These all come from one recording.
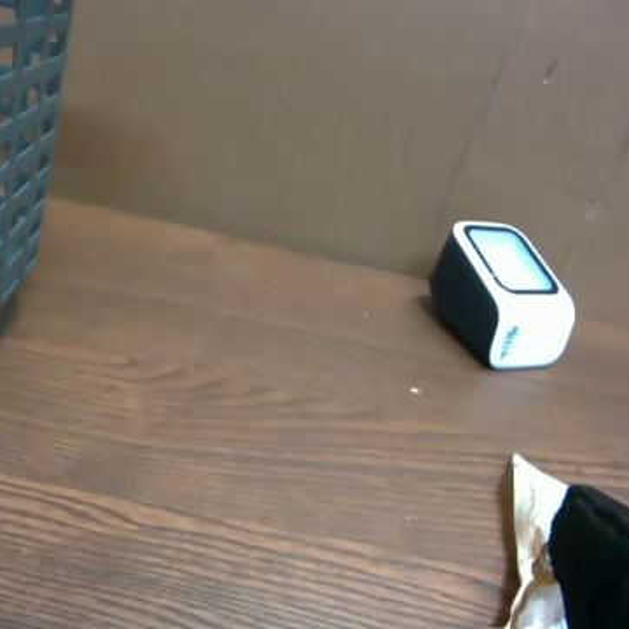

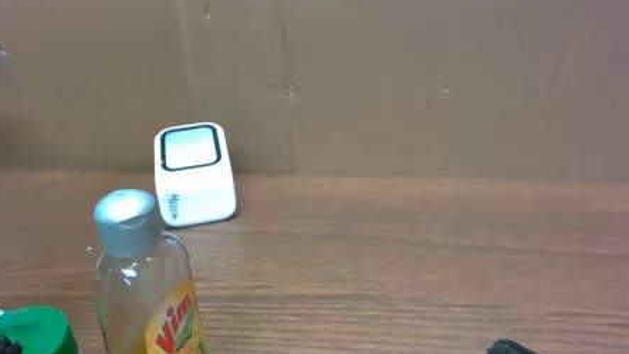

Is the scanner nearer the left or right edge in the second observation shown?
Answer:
left
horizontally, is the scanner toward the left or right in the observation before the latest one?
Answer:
right
